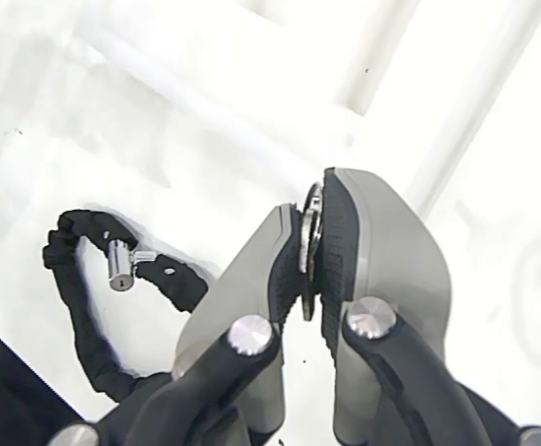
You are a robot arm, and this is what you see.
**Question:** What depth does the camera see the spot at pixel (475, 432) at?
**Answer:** The spot at pixel (475, 432) sits about 67 millimetres away.

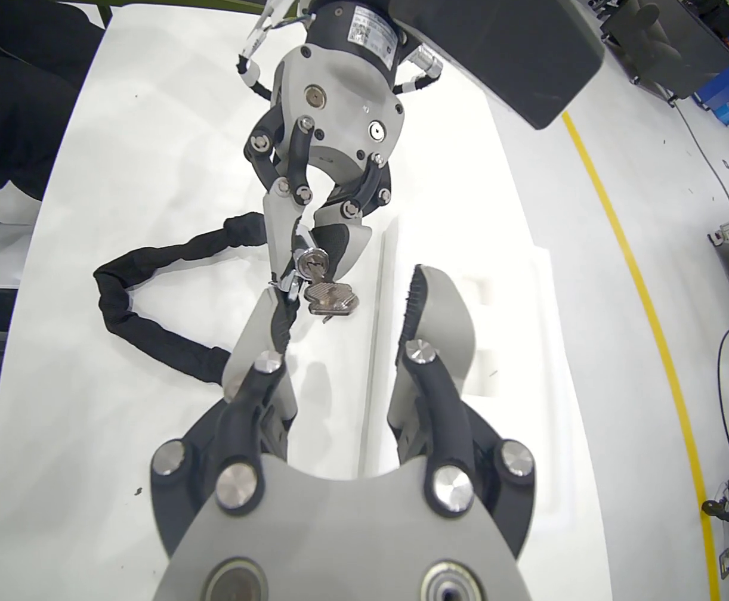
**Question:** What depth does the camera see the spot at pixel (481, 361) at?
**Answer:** The spot at pixel (481, 361) sits about 308 millimetres away.

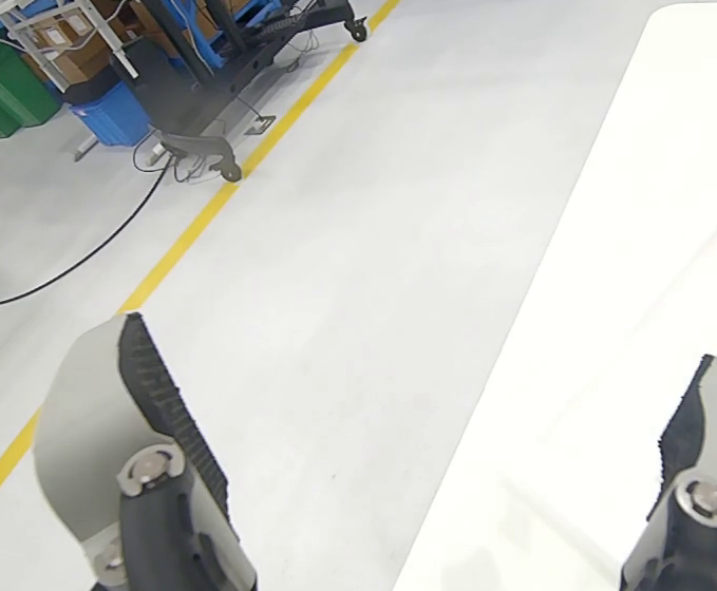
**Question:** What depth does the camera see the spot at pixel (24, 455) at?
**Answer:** The spot at pixel (24, 455) sits about 1501 millimetres away.

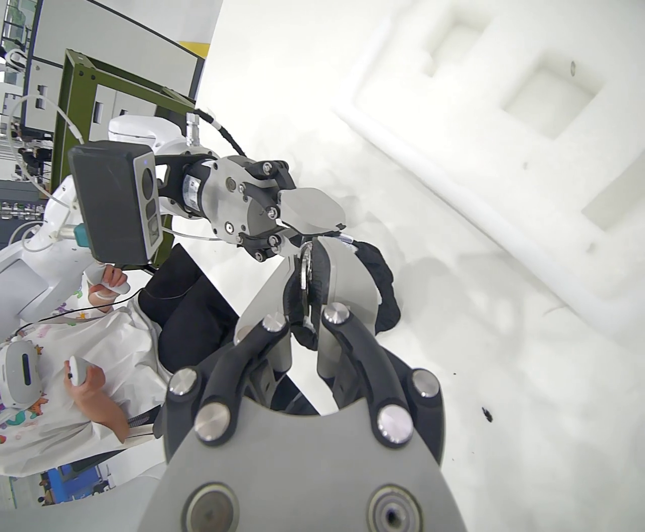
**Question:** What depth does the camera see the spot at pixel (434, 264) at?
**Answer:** The spot at pixel (434, 264) sits about 243 millimetres away.

